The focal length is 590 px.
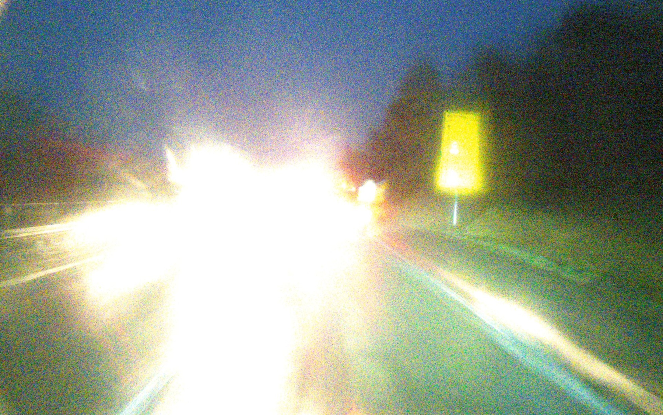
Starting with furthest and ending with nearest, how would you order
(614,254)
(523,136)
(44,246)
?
(523,136)
(614,254)
(44,246)

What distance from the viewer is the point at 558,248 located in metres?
17.5

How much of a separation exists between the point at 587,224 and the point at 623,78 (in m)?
4.71

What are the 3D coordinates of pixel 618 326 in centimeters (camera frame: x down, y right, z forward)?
(130, 330, 680)

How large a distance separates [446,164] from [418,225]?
3751 mm

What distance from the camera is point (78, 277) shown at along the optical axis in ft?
36.9

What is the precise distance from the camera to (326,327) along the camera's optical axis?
23.6ft

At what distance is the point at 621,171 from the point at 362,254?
923 centimetres

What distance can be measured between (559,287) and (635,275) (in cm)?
441

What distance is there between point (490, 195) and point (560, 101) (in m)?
5.39

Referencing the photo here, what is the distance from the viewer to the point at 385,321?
24.6ft

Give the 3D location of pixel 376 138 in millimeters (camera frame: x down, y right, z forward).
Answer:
(-7013, 4796, 63459)

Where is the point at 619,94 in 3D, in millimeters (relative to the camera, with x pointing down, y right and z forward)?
(-3771, 10095, 20645)

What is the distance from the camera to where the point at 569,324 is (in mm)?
6906

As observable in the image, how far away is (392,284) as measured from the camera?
10.7m

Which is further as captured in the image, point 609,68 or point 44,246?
point 609,68

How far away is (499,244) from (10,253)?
14678mm

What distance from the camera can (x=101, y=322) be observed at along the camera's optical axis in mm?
7372

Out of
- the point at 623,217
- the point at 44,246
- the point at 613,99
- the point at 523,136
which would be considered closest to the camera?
the point at 44,246

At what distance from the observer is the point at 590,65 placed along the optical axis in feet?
70.1

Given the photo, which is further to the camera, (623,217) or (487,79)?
(487,79)

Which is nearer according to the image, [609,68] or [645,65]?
[645,65]

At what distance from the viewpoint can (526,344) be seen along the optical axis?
6452 mm
